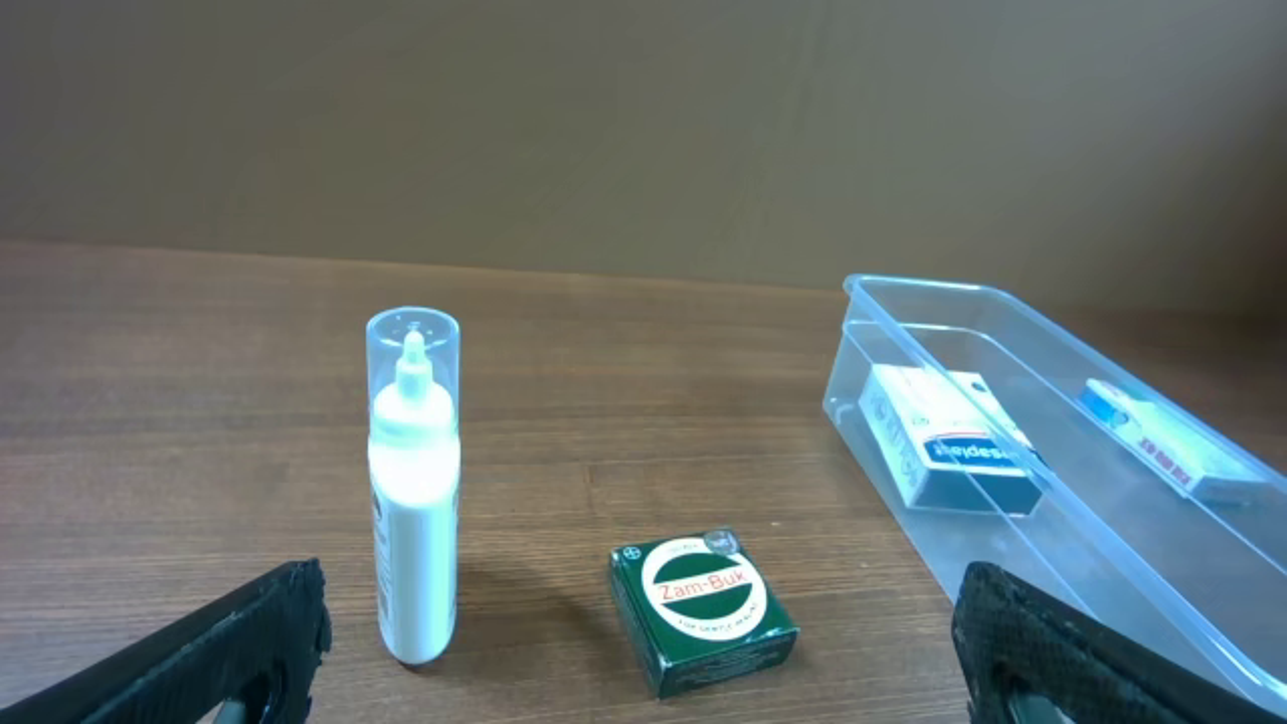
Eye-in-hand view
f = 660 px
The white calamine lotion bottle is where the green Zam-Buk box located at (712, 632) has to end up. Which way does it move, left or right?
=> left
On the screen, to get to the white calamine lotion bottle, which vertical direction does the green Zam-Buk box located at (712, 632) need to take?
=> up
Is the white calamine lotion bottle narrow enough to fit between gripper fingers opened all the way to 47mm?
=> yes
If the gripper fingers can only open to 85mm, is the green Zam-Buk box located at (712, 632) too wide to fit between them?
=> no
